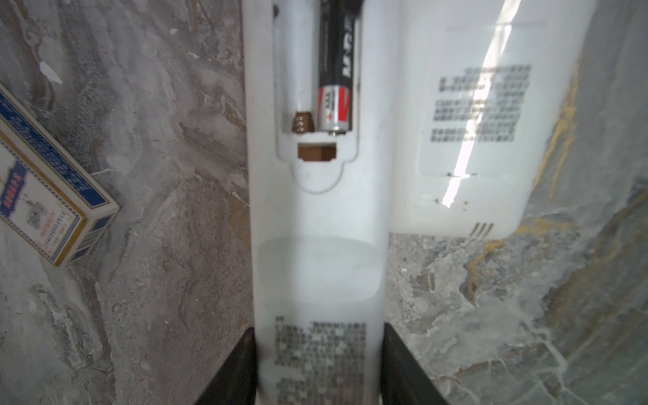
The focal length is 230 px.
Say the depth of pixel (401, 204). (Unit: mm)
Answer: 91 mm
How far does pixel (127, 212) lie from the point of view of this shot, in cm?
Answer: 14.2 cm
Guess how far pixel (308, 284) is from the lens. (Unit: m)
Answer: 0.076 m
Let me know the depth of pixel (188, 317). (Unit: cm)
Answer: 16.7 cm
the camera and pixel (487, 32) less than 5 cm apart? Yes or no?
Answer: no
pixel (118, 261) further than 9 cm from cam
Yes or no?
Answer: yes
